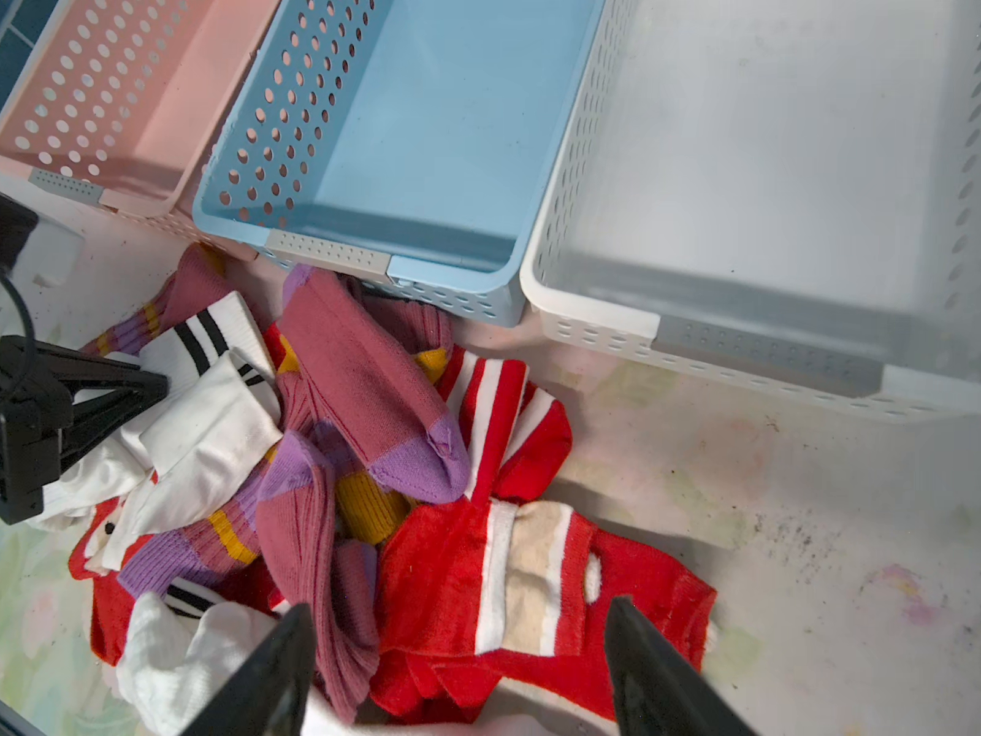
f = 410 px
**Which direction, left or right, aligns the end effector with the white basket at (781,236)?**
right

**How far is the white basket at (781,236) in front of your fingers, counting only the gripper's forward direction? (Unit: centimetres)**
20.1 cm

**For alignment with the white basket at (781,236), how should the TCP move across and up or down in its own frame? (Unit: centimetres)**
20.0 cm right and 4.9 cm up

